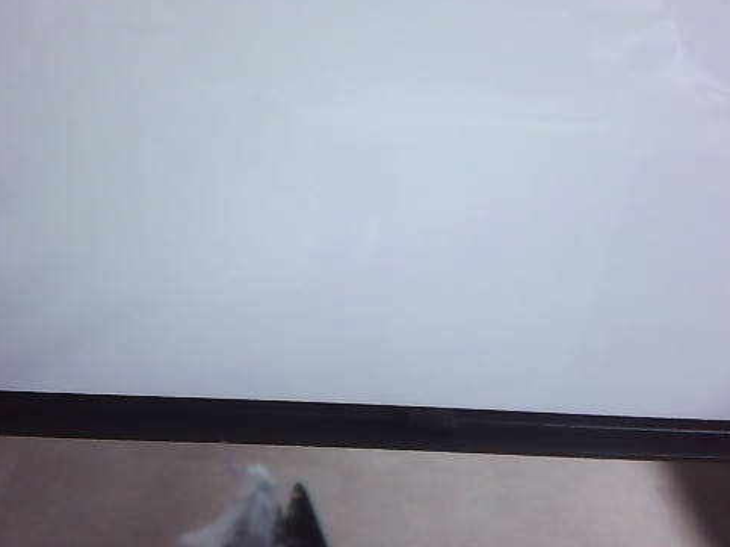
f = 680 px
Compared with the fingertips, the whiteboard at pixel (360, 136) sits off to the side by 0.015 m to the right.
For the fingertips to be even with the whiteboard, the arm must advance 0.297 m.
